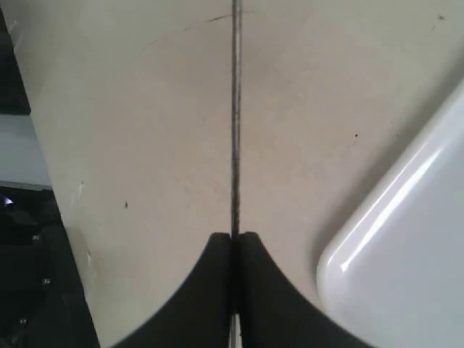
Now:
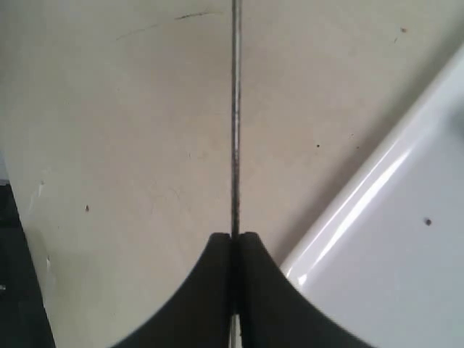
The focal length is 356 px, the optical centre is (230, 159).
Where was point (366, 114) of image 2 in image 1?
[406, 103]
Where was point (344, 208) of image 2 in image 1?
[386, 195]
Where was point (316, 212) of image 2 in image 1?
[356, 201]
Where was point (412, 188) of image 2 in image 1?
[457, 173]
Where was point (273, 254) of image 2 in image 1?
[313, 243]
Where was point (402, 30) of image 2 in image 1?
[440, 17]
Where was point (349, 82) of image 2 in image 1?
[386, 71]
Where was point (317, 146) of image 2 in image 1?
[356, 136]
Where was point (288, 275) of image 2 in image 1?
[329, 263]
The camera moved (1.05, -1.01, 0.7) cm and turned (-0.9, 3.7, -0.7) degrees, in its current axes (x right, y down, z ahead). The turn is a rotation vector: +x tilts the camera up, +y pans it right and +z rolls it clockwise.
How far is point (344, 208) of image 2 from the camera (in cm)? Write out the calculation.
In image 1: (386, 195)
Lens distortion: small
Corrected for the turn = (386, 195) rotated by (0.9, -3.7, 0.7) degrees = (359, 190)
Disparity in y = 190 - 208 = -18 px
Pixels from centre = 190 - 159 = 31 px
Depth = (focal length · move down - pixels from centre · move ahead) / disparity = (356 · (-1.01) - 31 · 0.7) / (-18) = (-359.56 - 21.7) / (-18) = -381.26 / (-18) = 21.2 cm
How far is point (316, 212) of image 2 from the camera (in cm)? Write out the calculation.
In image 1: (356, 201)
Lens distortion: small
Corrected for the turn = (356, 201) rotated by (0.9, -3.7, 0.7) degrees = (330, 196)
Disparity in y = 196 - 212 = -16 px
Pixels from centre = 196 - 159 = 37 px
Depth = (focal length · move down - pixels from centre · move ahead) / disparity = (356 · (-1.01) - 37 · 0.7) / (-16) = (-359.56 - 25.9) / (-16) = -385.46 / (-16) = 24.1 cm
